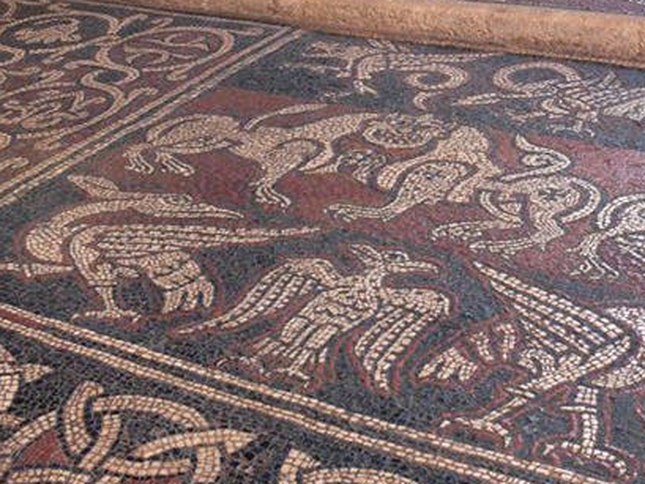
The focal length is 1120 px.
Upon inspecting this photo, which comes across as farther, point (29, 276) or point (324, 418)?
point (29, 276)

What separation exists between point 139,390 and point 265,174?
1147mm

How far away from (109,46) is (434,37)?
1383 millimetres

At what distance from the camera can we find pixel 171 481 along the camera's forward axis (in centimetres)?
229

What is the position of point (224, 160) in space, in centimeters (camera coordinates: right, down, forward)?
(-32, -27, 369)

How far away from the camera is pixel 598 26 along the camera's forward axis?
14.3 feet

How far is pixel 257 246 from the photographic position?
3145mm

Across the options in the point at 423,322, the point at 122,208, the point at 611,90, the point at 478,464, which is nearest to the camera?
the point at 478,464

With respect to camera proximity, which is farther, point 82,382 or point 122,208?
point 122,208

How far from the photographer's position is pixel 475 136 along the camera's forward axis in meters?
3.72

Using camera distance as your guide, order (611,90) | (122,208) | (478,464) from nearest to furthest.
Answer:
(478,464)
(122,208)
(611,90)

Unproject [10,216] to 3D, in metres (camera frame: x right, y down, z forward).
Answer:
(-0.93, -0.08, 3.41)

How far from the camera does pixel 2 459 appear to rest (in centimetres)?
238

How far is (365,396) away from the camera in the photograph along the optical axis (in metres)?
2.50

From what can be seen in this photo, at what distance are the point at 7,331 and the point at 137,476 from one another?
698mm

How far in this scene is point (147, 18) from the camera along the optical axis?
511 cm

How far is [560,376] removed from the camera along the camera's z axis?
2503 millimetres

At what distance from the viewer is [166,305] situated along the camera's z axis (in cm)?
291

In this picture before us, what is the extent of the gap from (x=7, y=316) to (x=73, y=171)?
0.89m

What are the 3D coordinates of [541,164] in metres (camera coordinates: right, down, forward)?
(0.69, -0.24, 3.50)

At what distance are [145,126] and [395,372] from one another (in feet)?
5.79

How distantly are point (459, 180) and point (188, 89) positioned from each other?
132 centimetres

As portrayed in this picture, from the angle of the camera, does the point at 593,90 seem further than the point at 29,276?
Yes
